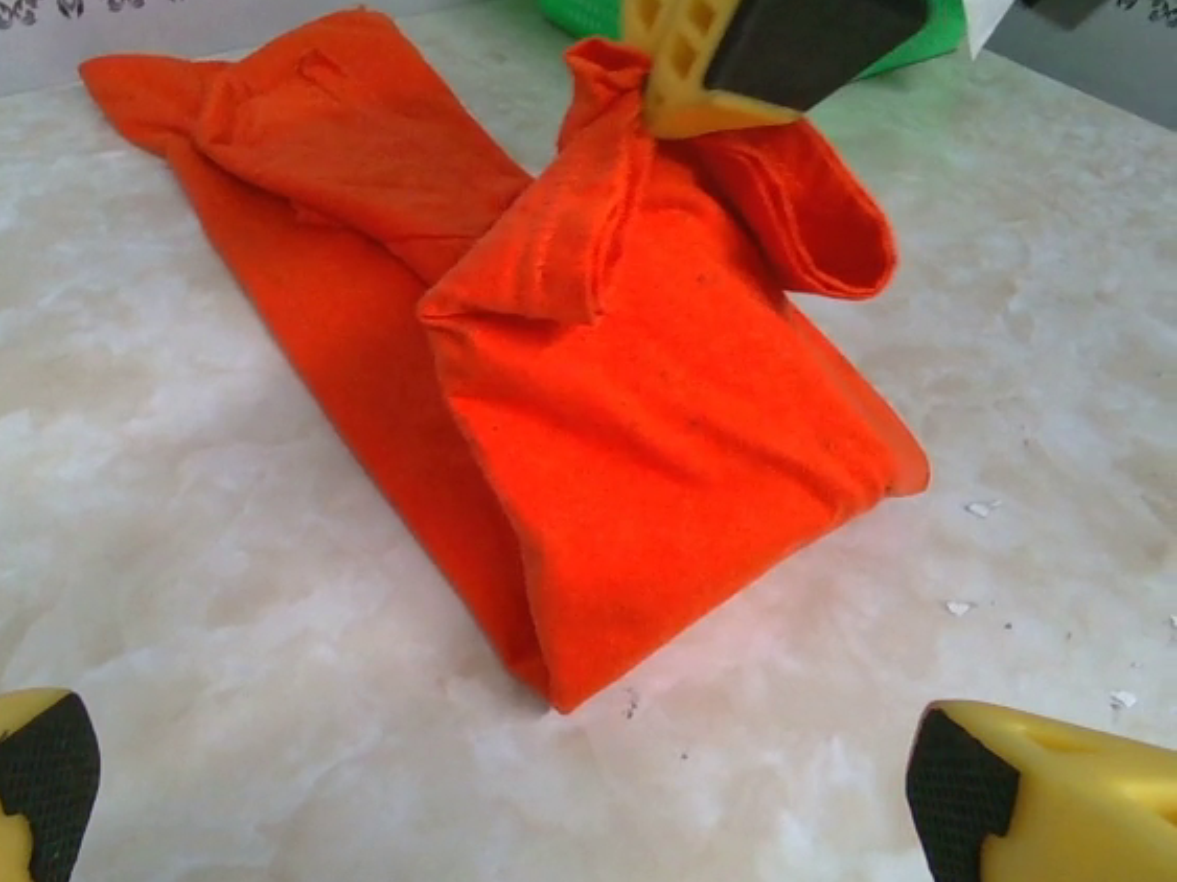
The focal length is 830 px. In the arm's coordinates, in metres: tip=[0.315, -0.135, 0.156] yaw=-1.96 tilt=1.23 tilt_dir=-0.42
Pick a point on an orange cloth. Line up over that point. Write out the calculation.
Orange cloth: at (571, 368)
Where the gripper would land: below the picture
Error right in the picture ≈ 0.024 m
Error up in the picture ≈ 0.126 m
Picture right, in the arm's axes = (cos(yaw), sin(yaw)) = (cos(-1.96), sin(-1.96)) = (-0.379, -0.925)
Picture up, in the arm's axes = (-sin(yaw), cos(yaw)) = (0.925, -0.379)
Move = error right · picture right + error up · picture up = 0.024 · (-0.379, -0.925) + 0.126 · (0.925, -0.379) = (0.107, -0.070) m
New position = tip + move = (0.315, -0.135) + (0.107, -0.070) = (0.422, -0.205) m
Distance to move = √(0.107² + (-0.070)²) = 0.128 m
Lined up to begin with (within 0.02 m)? 0.128 ≥ 0.02, so no
